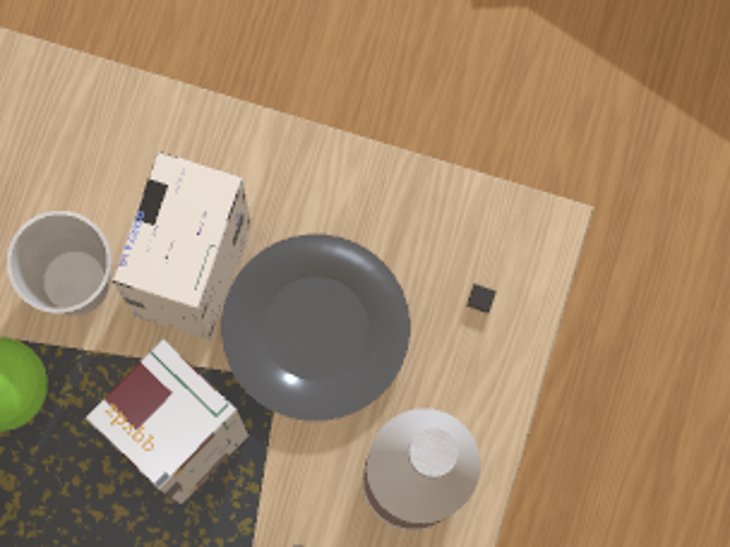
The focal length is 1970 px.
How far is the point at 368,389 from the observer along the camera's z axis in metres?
1.498

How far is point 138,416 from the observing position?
4.242 ft

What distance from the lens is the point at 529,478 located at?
2.265 meters

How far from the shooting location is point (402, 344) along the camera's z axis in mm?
1503

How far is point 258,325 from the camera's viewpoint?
1510 mm

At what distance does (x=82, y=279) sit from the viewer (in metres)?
1.517

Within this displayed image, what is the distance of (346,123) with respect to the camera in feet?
7.641

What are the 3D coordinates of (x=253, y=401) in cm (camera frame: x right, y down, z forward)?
(-8.5, 9.8, 150.7)

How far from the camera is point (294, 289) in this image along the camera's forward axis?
1.518 meters

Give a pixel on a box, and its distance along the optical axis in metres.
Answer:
[169, 423], 1.292 metres

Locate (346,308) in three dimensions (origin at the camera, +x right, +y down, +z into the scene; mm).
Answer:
(-14, 27, 1516)
